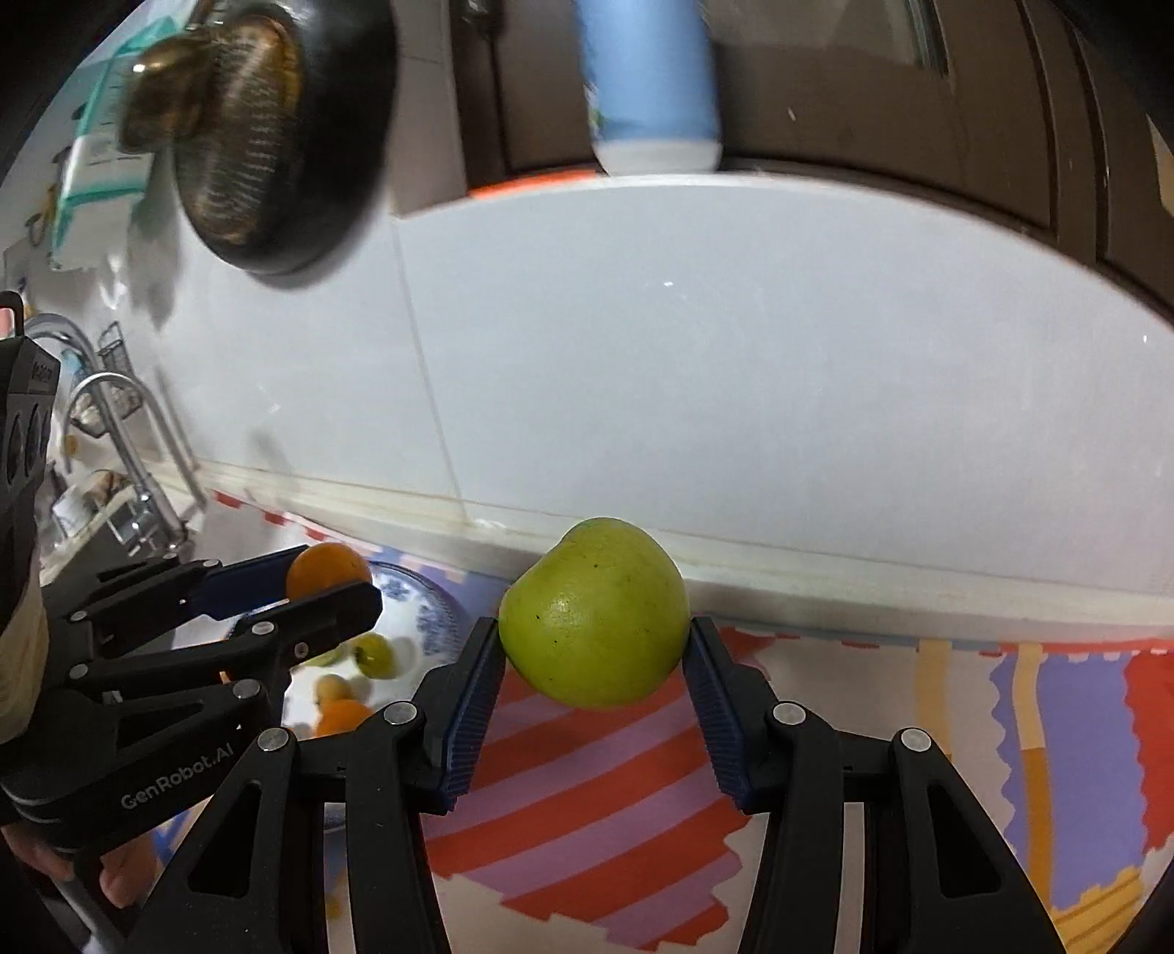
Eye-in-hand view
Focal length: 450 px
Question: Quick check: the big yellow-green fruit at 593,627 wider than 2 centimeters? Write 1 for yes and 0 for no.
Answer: 1

